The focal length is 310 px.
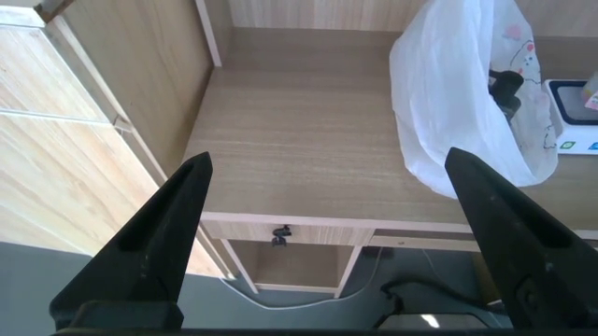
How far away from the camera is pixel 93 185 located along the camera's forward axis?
1.689 ft

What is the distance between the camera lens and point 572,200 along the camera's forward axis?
0.45 metres

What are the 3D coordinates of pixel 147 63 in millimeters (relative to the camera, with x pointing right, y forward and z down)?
(-202, 409, -147)

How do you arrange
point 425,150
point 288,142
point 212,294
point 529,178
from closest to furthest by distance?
point 529,178
point 425,150
point 288,142
point 212,294

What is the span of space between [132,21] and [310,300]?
901 millimetres

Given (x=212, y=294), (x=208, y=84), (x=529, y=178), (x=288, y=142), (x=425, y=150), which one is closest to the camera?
(x=529, y=178)

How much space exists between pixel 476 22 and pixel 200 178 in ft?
1.30

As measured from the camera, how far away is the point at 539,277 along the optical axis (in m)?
0.08

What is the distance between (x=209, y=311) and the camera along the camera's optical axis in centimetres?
97.8

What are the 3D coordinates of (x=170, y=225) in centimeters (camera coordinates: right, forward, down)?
(-3.8, 9.1, 1.5)

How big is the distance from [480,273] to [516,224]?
3.702 feet

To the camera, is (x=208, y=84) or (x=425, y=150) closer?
(x=425, y=150)

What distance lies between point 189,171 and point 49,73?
306 millimetres

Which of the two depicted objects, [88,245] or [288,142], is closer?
[288,142]

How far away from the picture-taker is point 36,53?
0.957 ft

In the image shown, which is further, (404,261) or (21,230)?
(404,261)

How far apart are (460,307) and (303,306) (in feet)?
1.66

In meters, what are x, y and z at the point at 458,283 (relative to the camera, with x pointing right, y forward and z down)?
(0.539, 1.031, 0.370)

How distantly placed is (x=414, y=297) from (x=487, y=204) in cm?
104.1

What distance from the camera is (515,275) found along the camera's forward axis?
0.282 feet

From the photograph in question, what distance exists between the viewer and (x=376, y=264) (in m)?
1.07

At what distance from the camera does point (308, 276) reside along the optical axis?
93.7cm

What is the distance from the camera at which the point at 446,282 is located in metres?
1.03
